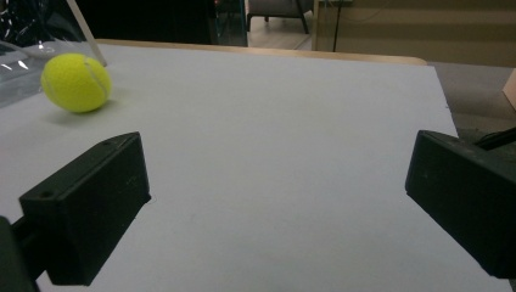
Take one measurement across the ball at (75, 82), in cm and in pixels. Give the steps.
Actual size ≈ 6.2 cm
Opposite edges: (65, 108), (87, 57)
Size in the image = √((87 − 65)² + (108 − 57)²) = 56 px
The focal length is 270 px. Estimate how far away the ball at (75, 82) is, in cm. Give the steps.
Distance from the camera = focal length × actual size / size in the image = 270 × 6.2 / 56 = 29.9 cm
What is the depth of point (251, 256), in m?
0.155
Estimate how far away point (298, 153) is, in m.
0.228
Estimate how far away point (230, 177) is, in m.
0.211
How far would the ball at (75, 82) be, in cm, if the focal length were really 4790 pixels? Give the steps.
Distance from the camera = focal length × actual size / size in the image = 4790 × 6.2 / 56 = 530.3 cm
